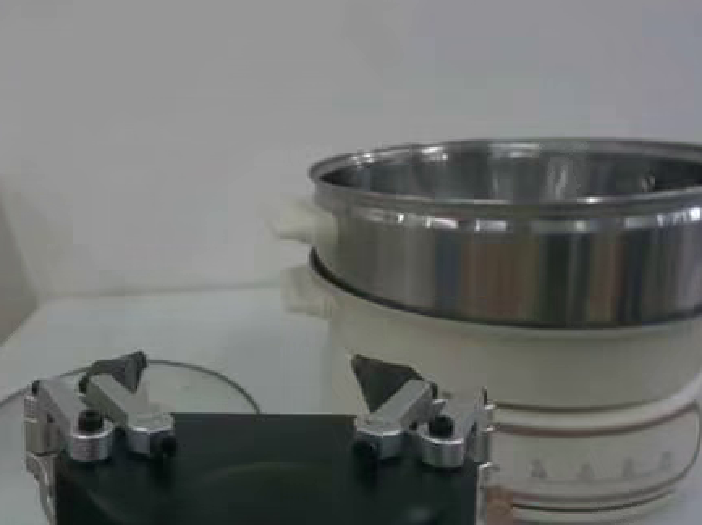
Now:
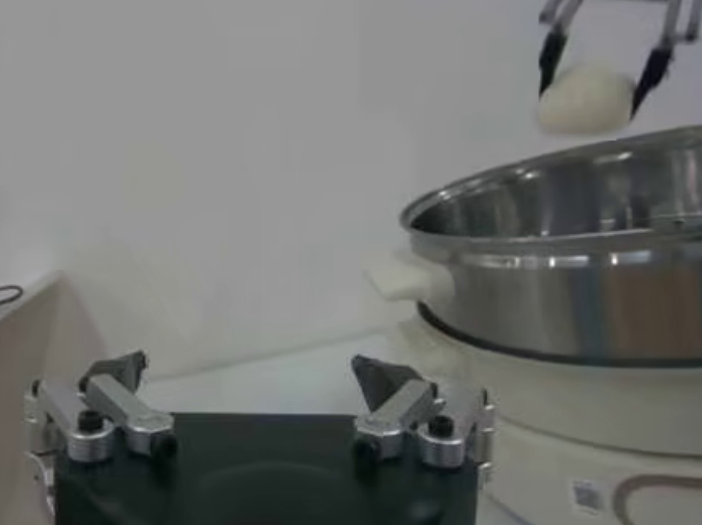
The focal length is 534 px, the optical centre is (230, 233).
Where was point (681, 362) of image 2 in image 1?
[511, 324]
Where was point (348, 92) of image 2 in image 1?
[302, 47]
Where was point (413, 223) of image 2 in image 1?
[322, 176]
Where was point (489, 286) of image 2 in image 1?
[373, 237]
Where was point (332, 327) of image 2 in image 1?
[245, 271]
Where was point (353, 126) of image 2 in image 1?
[300, 82]
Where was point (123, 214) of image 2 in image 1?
[59, 125]
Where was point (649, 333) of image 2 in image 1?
[492, 296]
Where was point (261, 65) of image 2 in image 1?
[222, 1]
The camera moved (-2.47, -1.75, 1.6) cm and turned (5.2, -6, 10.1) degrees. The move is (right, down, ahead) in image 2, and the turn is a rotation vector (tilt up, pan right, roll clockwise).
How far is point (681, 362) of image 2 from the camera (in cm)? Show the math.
Match in image 1: (511, 324)
Lens distortion: small
Without the rotation = (511, 324) rotated by (-5.2, 6, -10.1) degrees = (609, 322)
Parallax in x = 609 - 681 = -72 px
Pixels from centre = 609 - 230 = 379 px
Depth = (focal length * move right - pixels from centre * move ahead) / parallax = (534 * (-2.47) - 379 * 1.6) / (-72) = (-1318.98 - 606.4) / (-72) = -1925.38 / (-72) = 26.7 cm
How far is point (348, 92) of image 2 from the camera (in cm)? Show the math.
Match in image 1: (302, 47)
Lens distortion: small
Without the rotation = (302, 47) rotated by (-5.2, 6, -10.1) degrees = (327, 83)
Parallax in x = 327 - 348 = -21 px
Pixels from centre = 327 - 230 = 97 px
Depth = (focal length * move right - pixels from centre * move ahead) / parallax = (534 * (-2.47) - 97 * 1.6) / (-21) = (-1318.98 - 155.2) / (-21) = -1474.18 / (-21) = 70.2 cm
